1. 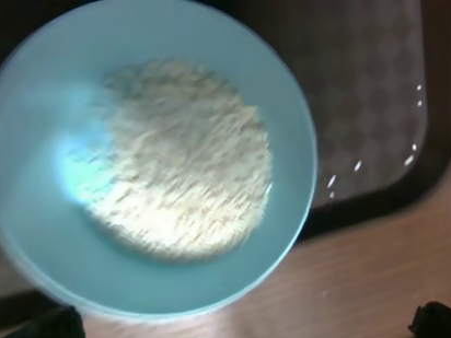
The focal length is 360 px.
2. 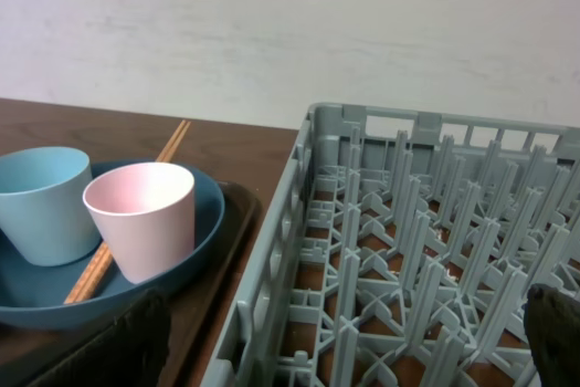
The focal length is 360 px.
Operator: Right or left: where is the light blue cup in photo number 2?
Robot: Left
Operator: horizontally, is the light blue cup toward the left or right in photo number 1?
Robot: Left
